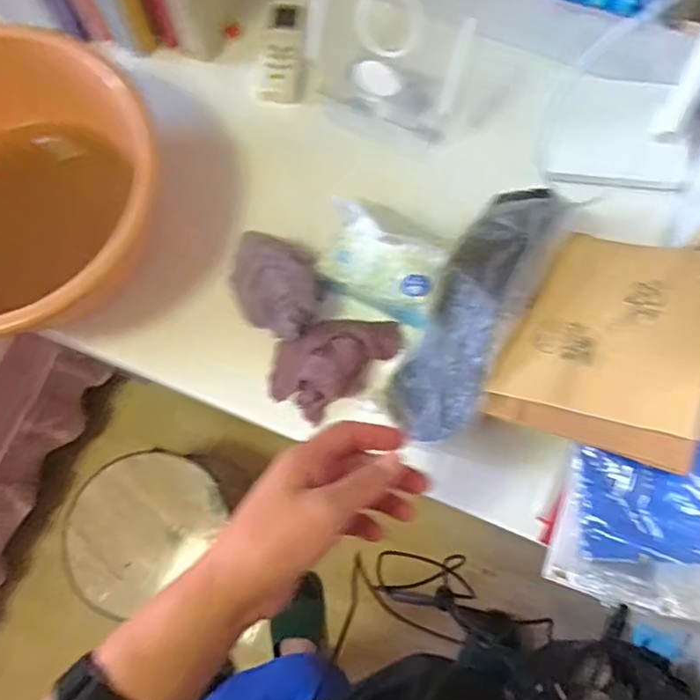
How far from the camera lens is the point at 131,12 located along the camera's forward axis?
71.0 cm

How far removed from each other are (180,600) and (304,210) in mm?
526

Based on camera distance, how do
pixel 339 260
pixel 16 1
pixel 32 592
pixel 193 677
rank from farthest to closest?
pixel 32 592 → pixel 16 1 → pixel 339 260 → pixel 193 677

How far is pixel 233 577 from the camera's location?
316 mm

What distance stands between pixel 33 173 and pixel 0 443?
23.89 inches

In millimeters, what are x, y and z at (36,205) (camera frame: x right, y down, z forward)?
(-368, -168, 765)

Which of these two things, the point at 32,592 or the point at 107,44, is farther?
the point at 32,592

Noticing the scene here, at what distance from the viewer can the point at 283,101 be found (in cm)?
73.4

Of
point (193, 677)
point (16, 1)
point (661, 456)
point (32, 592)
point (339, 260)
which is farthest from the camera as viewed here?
point (32, 592)

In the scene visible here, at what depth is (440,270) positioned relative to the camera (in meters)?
0.604

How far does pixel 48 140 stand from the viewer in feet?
2.409

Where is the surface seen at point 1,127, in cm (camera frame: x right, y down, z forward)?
(-36.9, -23.6, 69.9)

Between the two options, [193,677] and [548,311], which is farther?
[548,311]

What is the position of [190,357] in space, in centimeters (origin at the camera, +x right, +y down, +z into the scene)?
(-18.4, 1.0, 73.5)

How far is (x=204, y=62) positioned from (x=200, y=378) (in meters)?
0.370

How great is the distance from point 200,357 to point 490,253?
362 millimetres

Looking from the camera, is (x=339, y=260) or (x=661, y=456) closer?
(x=661, y=456)

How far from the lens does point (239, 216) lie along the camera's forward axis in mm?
744

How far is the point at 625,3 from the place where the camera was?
620 millimetres

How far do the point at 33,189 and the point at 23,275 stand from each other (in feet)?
0.350

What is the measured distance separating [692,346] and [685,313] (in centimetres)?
3.3

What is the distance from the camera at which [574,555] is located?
516 mm

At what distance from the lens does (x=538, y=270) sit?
1.950ft
